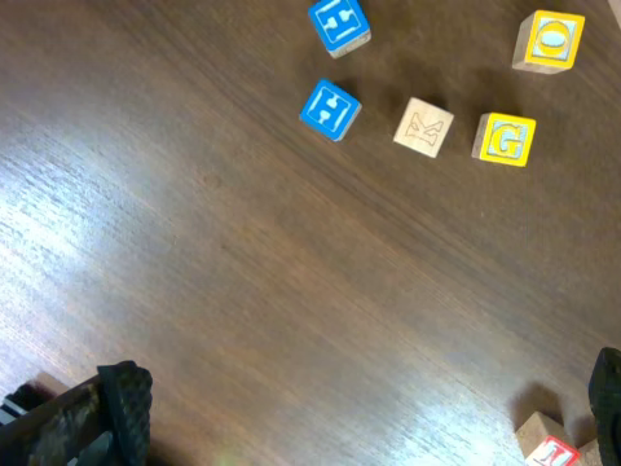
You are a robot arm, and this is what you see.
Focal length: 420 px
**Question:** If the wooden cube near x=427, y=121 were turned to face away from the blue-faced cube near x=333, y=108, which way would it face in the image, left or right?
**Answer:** right

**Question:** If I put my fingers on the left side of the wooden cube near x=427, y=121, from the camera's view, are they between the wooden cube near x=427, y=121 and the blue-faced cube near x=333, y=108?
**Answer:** yes

